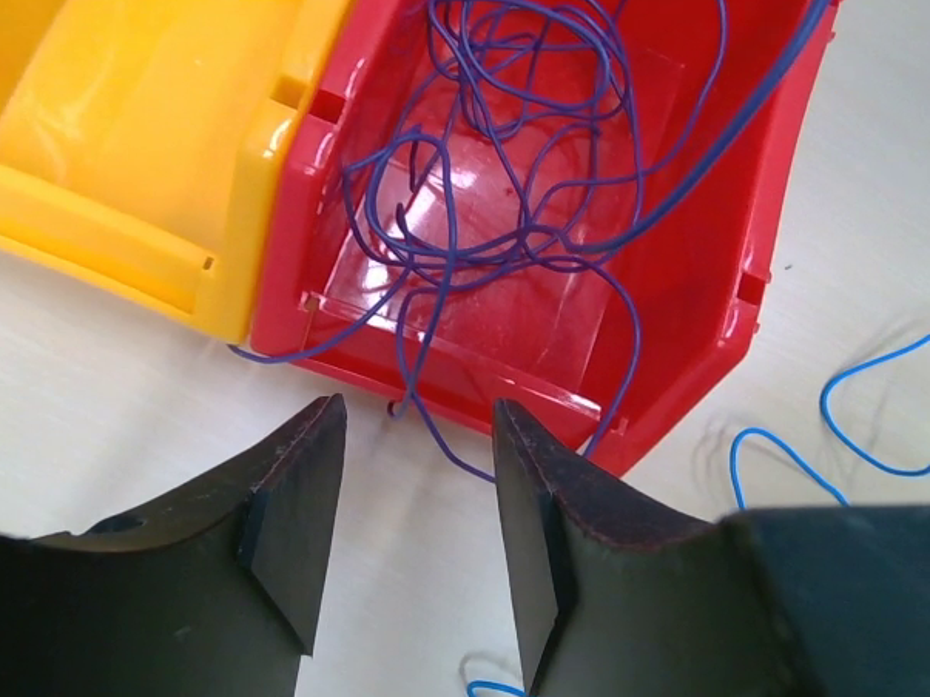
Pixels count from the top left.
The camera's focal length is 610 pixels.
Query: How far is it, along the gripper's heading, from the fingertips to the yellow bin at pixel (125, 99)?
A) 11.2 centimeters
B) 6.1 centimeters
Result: A) 11.2 centimeters
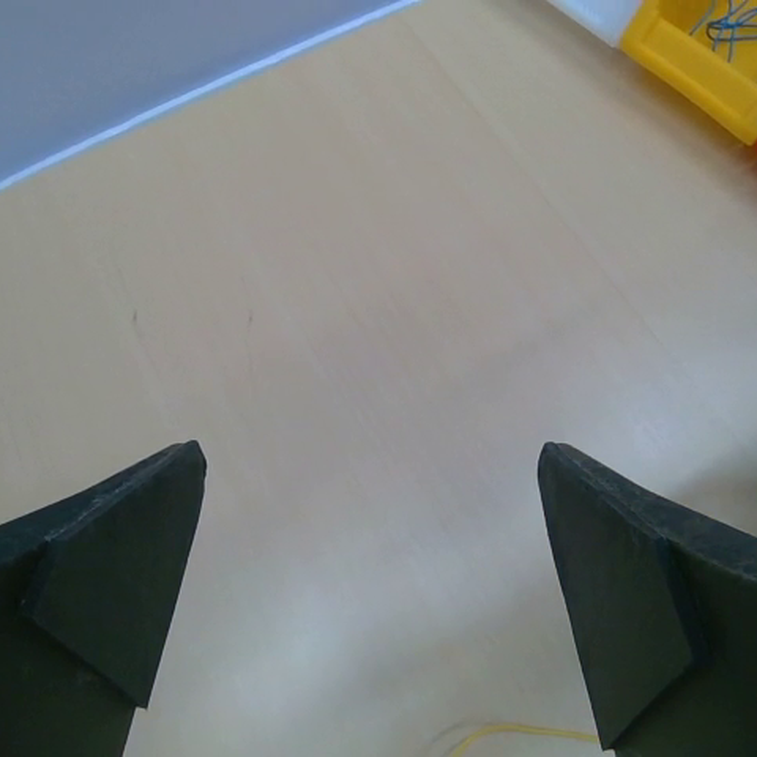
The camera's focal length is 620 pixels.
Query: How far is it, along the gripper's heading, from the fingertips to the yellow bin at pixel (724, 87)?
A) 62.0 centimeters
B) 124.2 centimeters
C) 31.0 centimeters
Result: C) 31.0 centimeters
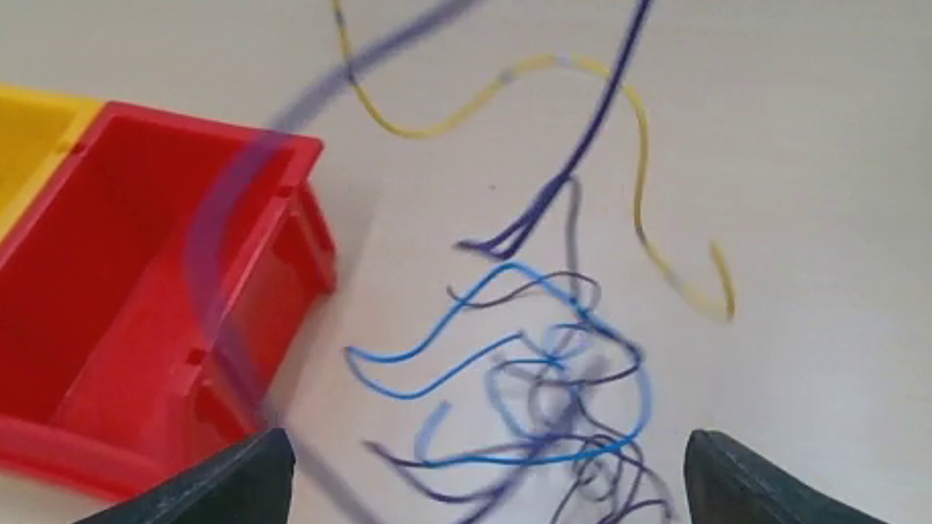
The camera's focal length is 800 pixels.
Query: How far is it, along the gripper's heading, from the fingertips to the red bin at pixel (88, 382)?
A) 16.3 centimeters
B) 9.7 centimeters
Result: A) 16.3 centimeters
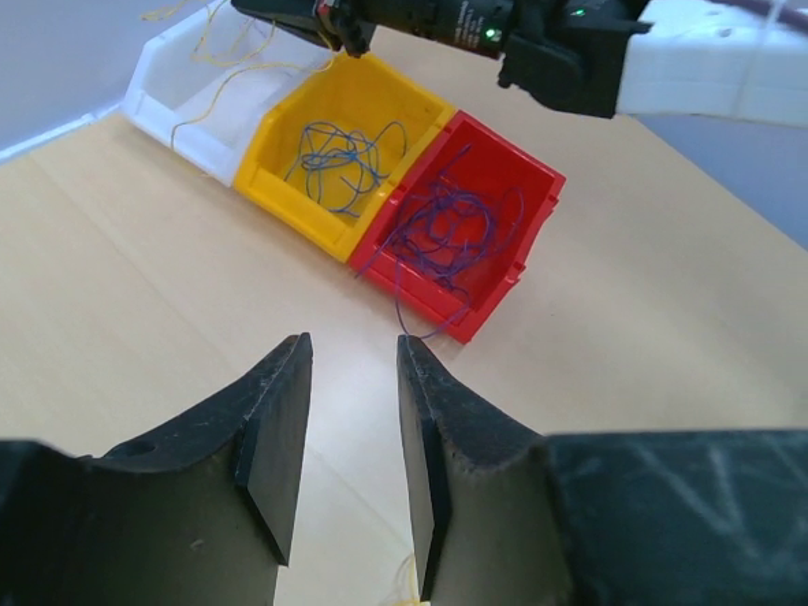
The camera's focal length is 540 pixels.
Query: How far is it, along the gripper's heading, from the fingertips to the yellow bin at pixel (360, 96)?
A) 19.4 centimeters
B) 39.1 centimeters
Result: B) 39.1 centimeters
